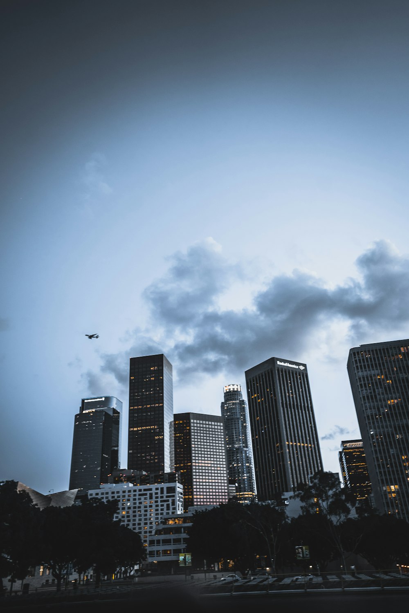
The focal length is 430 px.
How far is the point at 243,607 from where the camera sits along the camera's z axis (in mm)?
22094

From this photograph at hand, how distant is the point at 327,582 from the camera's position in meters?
40.2

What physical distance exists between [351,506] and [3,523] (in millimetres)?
54028

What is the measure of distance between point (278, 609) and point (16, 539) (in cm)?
4344

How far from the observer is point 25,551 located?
55.1m

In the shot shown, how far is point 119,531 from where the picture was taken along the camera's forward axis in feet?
245

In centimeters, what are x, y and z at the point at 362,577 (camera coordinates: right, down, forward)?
(1515, 2594, 4069)

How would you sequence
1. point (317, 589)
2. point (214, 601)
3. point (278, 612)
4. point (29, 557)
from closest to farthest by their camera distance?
point (278, 612), point (214, 601), point (317, 589), point (29, 557)

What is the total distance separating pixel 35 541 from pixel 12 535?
5493 millimetres

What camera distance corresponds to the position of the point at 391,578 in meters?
36.9

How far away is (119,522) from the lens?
7988cm

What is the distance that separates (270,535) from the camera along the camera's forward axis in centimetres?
7981

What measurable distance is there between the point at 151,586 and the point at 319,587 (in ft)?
73.3

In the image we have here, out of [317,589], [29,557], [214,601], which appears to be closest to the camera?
[214,601]

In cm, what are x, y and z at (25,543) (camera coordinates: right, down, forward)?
(-2304, 3065, 5494)

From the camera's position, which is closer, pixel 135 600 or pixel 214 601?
pixel 135 600

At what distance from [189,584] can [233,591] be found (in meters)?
9.04

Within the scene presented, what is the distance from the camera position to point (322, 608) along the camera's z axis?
2095cm

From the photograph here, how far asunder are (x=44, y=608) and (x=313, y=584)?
25.1 meters

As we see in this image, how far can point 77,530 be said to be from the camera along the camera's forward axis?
66.3m

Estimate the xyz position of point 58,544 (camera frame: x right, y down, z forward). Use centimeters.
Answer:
(-2265, 3695, 6612)

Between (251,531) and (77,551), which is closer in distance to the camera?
(77,551)

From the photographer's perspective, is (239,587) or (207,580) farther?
(207,580)
